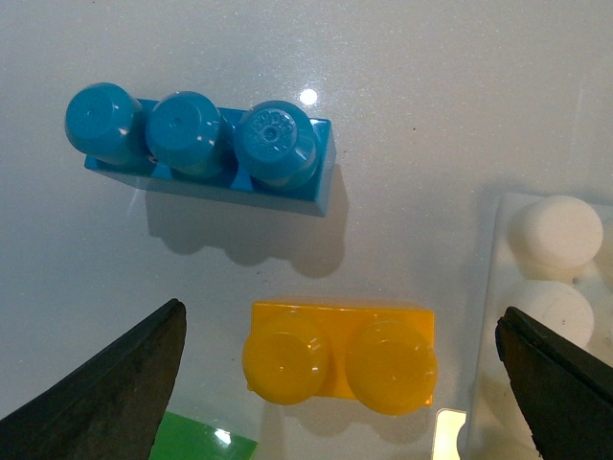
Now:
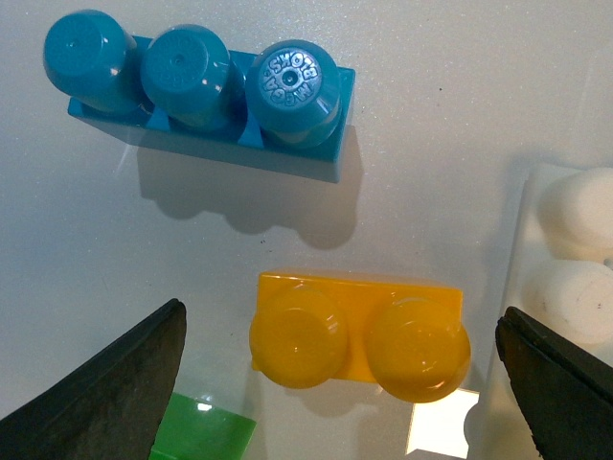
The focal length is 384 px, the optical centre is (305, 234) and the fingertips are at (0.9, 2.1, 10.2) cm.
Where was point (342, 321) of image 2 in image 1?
[325, 343]
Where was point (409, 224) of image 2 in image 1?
[393, 252]
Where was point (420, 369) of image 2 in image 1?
[391, 384]
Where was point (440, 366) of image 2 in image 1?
[409, 381]
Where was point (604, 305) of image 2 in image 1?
[568, 321]
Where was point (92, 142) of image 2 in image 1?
[106, 188]
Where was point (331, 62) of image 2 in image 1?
[306, 118]
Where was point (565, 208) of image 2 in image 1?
[528, 233]
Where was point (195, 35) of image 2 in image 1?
[190, 101]
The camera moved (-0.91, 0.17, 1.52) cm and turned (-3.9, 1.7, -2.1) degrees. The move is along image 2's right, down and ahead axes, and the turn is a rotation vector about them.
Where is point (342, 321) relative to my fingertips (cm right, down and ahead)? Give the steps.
Match in image 1: (325, 343)
Lens distortion: small
Without the rotation = (325, 343) rotated by (3.9, -1.7, 2.1) degrees = (310, 316)
Parallax in x = 310 - 342 = -32 px
Pixels from centre = 310 - 305 = 5 px
Depth = (focal length * move right - pixels from centre * move ahead) / parallax = (384 * (-0.91) - 5 * 1.52) / (-32) = (-349.44 - 7.6) / (-32) = -357.04 / (-32) = 11.2 cm
Right of the camera = (x - centre x) * depth / focal length = (342 - 305) * 11.2 / 384 = 1.1 cm
Down from the camera = (y - centre y) * depth / focal length = (321 - 234) * 11.2 / 384 = 2.5 cm
Offset = (right, down, depth) - fingertips = (1.1, 2.5, 11.2) - (0.9, 2.1, 10.2) = (0.2, 0.4, 1.0) cm
If I closed now, would that point be between the fingertips? maybe
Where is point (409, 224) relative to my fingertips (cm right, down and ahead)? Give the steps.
Match in image 1: (393, 252)
Lens distortion: small
Without the rotation = (393, 252) rotated by (3.9, -1.7, 2.1) degrees = (381, 229)
Parallax in x = 381 - 409 = -28 px
Pixels from centre = 381 - 305 = 76 px
Depth = (focal length * move right - pixels from centre * move ahead) / parallax = (384 * (-0.91) - 76 * 1.52) / (-28) = (-349.44 - 115.52) / (-28) = -464.96 / (-28) = 16.6 cm
Right of the camera = (x - centre x) * depth / focal length = (409 - 305) * 16.6 / 384 = 4.5 cm
Down from the camera = (y - centre y) * depth / focal length = (224 - 234) * 16.6 / 384 = -0.4 cm
Offset = (right, down, depth) - fingertips = (4.5, -0.4, 16.6) - (0.9, 2.1, 10.2) = (3.6, -2.5, 6.4) cm
If I closed now, would that point be between the fingertips? no
